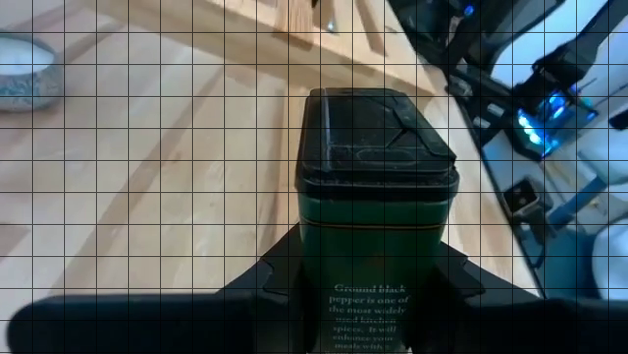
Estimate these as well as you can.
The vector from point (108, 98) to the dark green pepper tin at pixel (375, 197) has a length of 31 cm.
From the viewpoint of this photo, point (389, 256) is 7 cm away.
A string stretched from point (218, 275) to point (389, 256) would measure 19 cm.
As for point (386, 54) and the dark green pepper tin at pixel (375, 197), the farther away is point (386, 54).
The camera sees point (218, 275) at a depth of 23 cm.
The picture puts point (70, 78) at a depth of 29 cm.
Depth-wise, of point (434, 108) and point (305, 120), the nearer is point (305, 120).
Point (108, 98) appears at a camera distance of 29 cm.
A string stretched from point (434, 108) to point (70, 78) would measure 53 cm.
